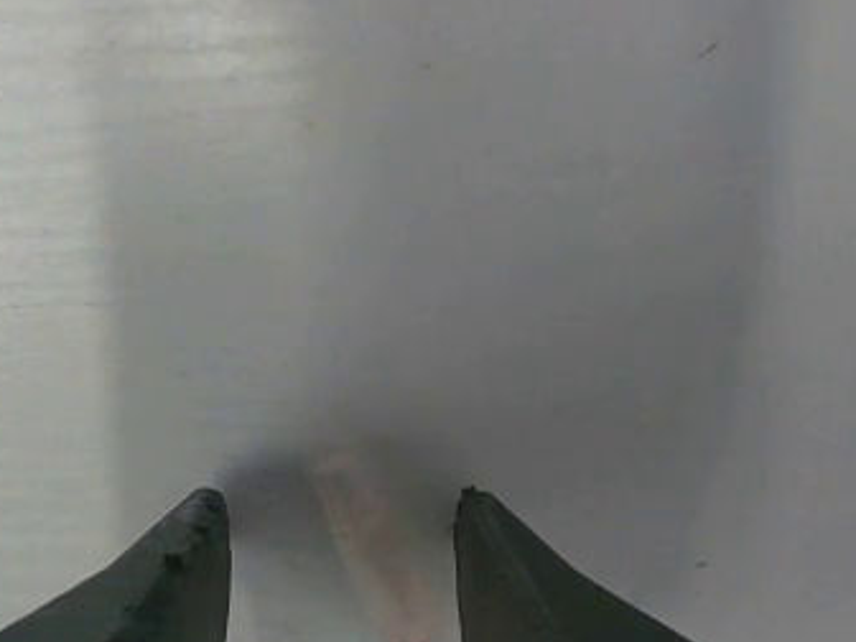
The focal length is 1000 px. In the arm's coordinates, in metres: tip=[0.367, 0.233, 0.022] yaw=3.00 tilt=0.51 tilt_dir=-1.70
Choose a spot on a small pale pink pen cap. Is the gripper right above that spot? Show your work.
Small pale pink pen cap: pixel (370, 549)
Going straight down, the gripper lands at: (343, 505)
Error right in the image ~ 0.004 m
Error up in the image ~ -0.007 m
Image right, in the arm's axes = (cos(yaw), sin(yaw)) = (cos(3.00), sin(3.00)) = (-0.990, 0.141)
Image up, in the arm's axes = (-sin(yaw), cos(yaw)) = (-0.141, -0.990)
Move = error right * image right + error up * image up = 0.004 * (-0.990, 0.141) + (-0.007) * (-0.141, -0.990) = (-0.003, 0.007) m
Target = tip + move = (0.367, 0.233) + (-0.003, 0.007) = (0.364, 0.240) m
Distance to move = sqrt((-0.003)**2 + 0.007**2) = 0.008 m
Lined up (within 0.02 m)? 0.008 < 0.02, so yes
